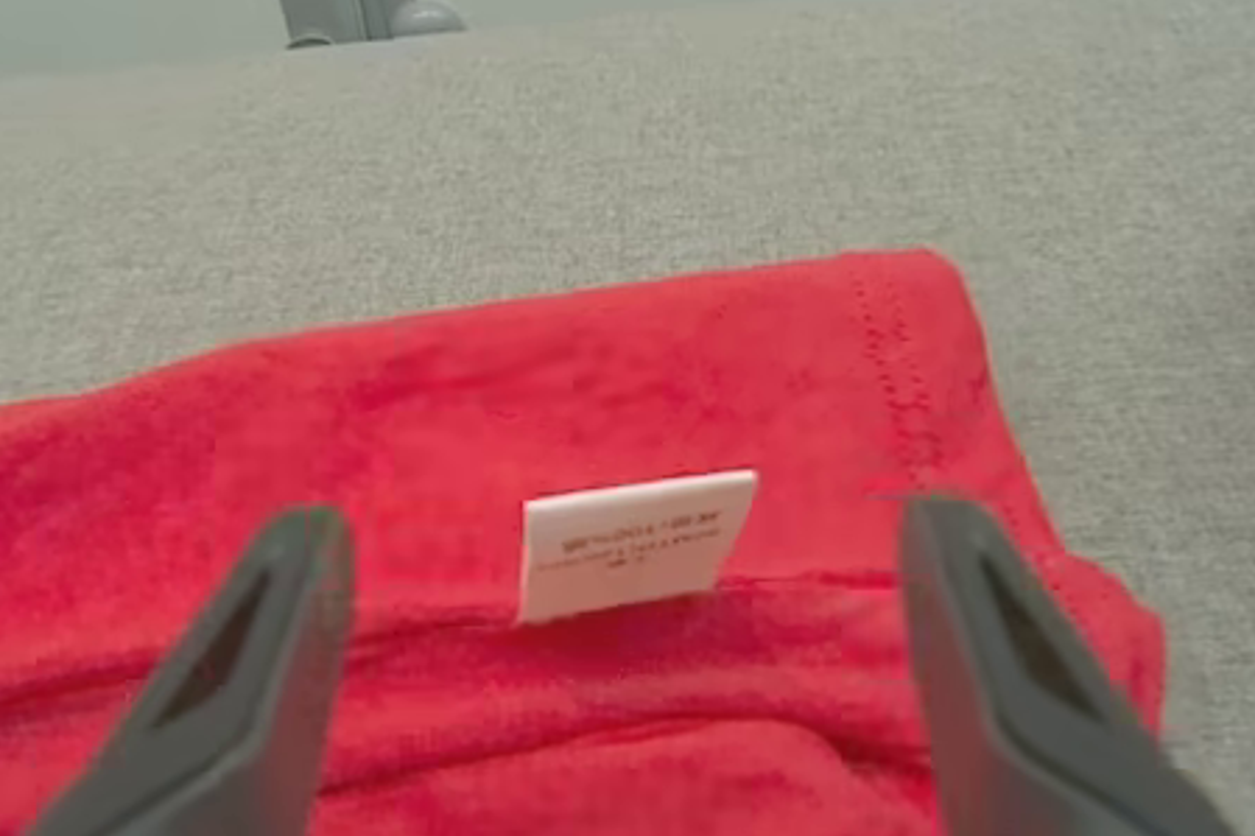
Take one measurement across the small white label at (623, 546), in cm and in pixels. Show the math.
Real span ≈ 3.0 cm
Endpoints: (520, 564), (744, 527)
Span in pixels = √((744 - 520)² + (564 - 527)²) = 227 px
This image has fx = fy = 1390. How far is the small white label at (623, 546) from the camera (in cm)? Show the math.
Distance = focal length · real span / span in pixels = 1390 · 3.0 / 227 = 18.4 cm
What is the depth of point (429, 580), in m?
0.200
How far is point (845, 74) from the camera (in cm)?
35.0
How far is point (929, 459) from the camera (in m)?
0.212
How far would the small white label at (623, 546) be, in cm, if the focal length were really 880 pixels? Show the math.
Distance = focal length · real span / span in pixels = 880 · 3.0 / 227 = 11.6 cm
